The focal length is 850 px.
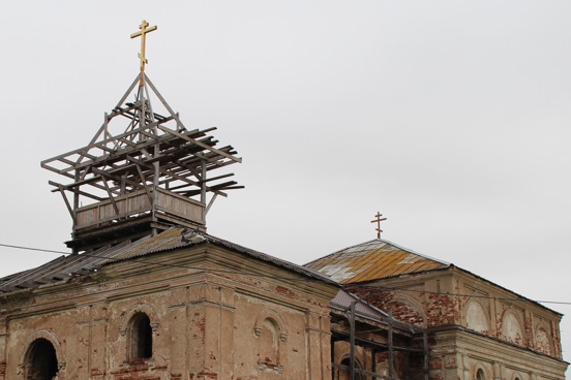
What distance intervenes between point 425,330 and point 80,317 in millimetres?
11422

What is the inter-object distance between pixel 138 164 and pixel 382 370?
979 centimetres

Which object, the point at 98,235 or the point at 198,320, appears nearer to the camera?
the point at 198,320

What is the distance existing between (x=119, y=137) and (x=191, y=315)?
8.55 m

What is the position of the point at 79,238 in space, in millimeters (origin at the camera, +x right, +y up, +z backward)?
(-5955, -1377, -24084)

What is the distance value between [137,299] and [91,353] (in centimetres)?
181

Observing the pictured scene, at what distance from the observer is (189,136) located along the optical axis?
23893mm

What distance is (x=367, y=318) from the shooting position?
23.9 m

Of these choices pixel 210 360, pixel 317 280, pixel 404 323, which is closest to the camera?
pixel 210 360

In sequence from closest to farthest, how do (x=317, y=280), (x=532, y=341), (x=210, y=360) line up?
1. (x=210, y=360)
2. (x=317, y=280)
3. (x=532, y=341)

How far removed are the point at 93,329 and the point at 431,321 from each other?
11.7 metres

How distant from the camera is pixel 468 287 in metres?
27.8

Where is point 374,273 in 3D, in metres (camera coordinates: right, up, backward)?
(3.01, -2.82, -28.98)

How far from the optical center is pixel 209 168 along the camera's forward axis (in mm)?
24870

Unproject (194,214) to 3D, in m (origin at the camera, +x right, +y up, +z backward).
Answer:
(-2.58, -0.69, -24.12)

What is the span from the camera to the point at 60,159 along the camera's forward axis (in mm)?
24966

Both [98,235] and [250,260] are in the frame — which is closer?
[250,260]

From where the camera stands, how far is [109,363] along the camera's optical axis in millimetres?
19044

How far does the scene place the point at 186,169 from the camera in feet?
82.1

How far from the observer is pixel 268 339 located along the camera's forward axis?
63.6 ft

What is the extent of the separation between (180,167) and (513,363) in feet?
44.7

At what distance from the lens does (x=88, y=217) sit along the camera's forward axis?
24.1m

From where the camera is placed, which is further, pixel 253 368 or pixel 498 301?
pixel 498 301
